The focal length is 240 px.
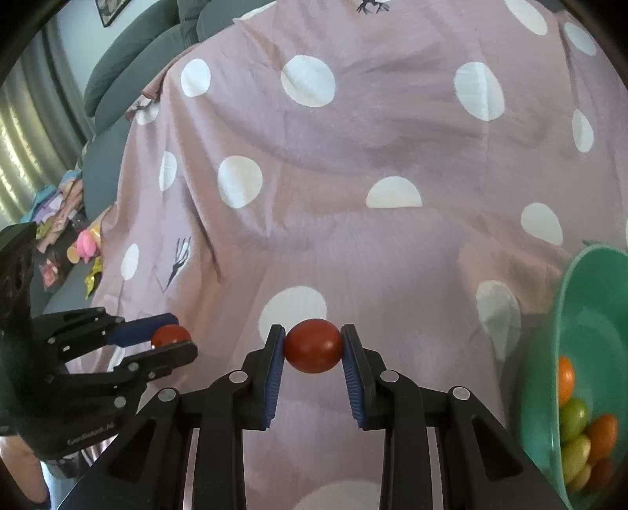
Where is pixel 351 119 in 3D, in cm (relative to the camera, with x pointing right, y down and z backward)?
(4.3, -16.9, -23.7)

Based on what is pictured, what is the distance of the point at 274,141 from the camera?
0.280 m

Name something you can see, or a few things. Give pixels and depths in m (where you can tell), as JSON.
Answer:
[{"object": "green bowl", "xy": [585, 314]}, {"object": "fruits", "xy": [577, 429]}, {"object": "spotted cloth", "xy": [353, 137], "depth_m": 0.251}]

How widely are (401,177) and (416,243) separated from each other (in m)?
0.101

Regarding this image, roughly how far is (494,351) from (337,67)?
11.95 inches

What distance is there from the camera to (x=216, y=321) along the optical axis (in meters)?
0.247

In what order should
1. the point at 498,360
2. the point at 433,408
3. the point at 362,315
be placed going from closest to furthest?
1. the point at 433,408
2. the point at 498,360
3. the point at 362,315

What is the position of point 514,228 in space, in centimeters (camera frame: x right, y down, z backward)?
(24.2, -4.8, -21.4)

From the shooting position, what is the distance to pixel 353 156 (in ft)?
0.875

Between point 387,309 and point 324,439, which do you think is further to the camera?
point 387,309

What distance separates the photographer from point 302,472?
121 mm

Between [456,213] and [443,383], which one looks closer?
[443,383]

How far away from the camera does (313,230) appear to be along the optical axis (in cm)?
27.0

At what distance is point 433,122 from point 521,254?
0.550 feet

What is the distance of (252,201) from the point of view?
0.284 meters

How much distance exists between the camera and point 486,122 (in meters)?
0.185

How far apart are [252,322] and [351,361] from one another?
0.164 metres

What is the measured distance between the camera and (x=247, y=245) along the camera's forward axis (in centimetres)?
29.1
